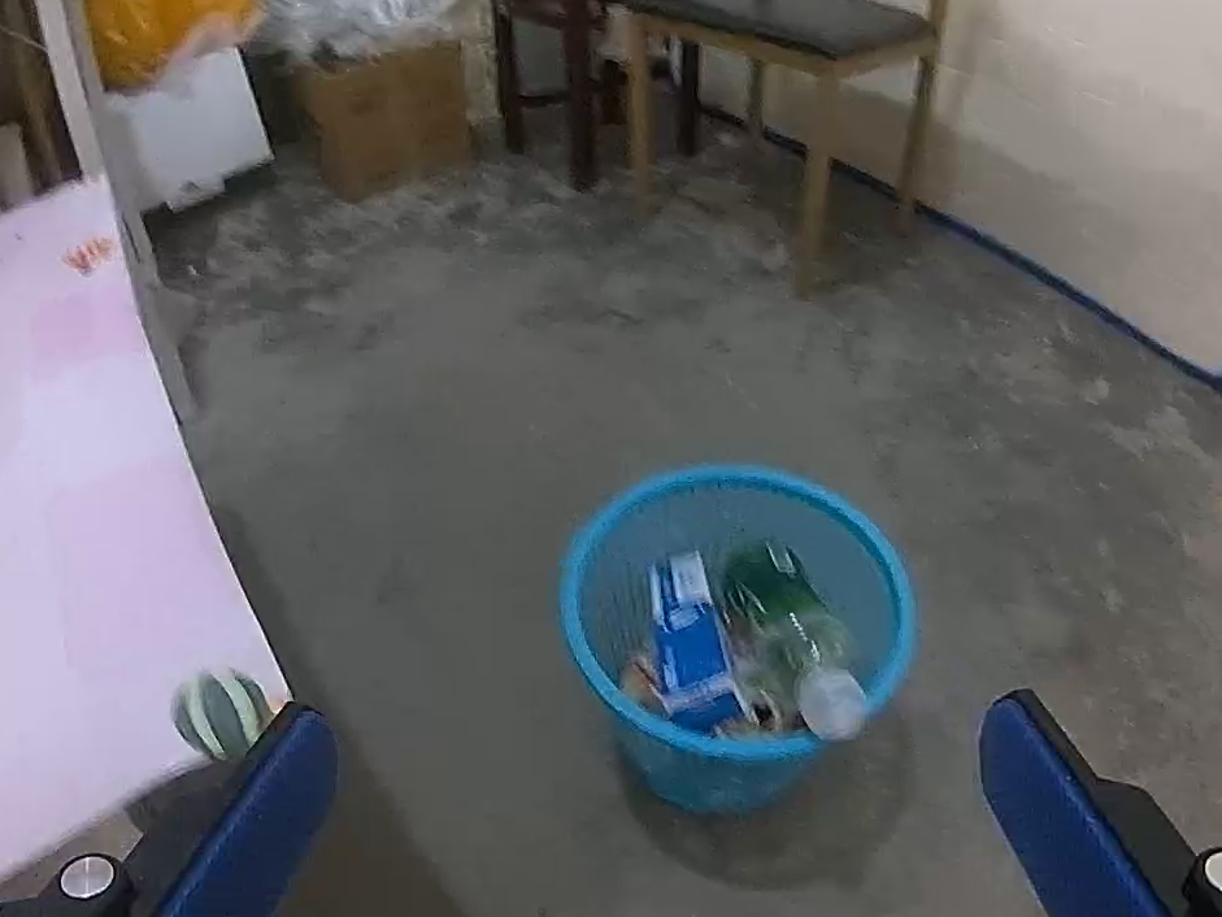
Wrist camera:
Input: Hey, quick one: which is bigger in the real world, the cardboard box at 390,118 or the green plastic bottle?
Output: cardboard box
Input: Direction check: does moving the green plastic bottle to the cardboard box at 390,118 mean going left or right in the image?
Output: left
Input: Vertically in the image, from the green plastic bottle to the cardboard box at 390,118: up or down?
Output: up
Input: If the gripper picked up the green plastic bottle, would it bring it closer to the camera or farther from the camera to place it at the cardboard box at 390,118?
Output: farther
